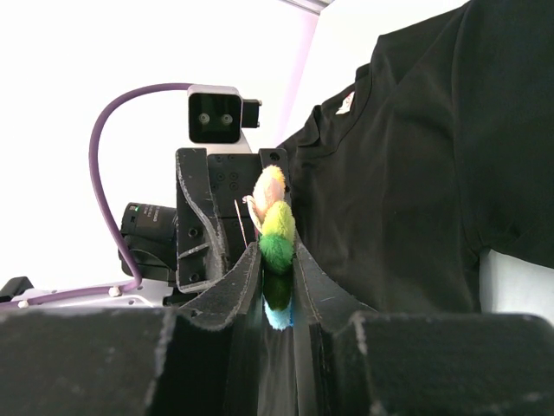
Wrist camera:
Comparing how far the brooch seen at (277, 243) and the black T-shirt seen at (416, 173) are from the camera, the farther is the black T-shirt.
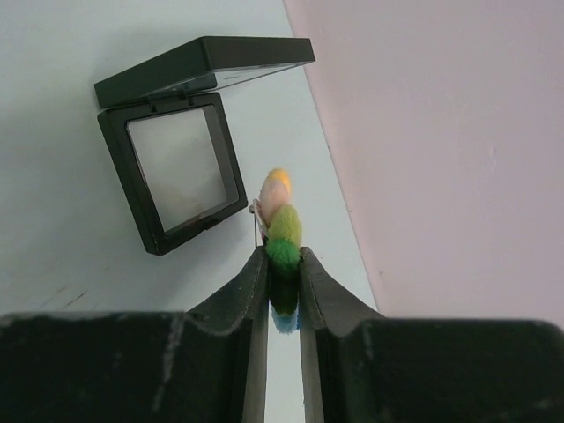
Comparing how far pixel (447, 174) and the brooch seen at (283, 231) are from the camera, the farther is pixel (447, 174).
